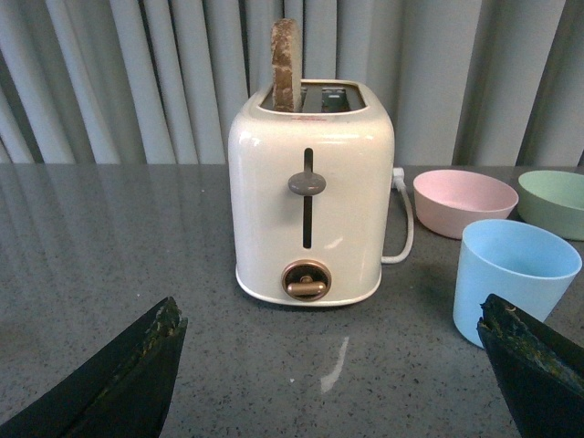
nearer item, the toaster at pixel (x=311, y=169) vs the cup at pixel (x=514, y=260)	The toaster
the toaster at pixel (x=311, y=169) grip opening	12 cm
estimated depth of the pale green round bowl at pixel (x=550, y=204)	41 cm
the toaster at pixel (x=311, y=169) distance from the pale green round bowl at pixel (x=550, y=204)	32 cm
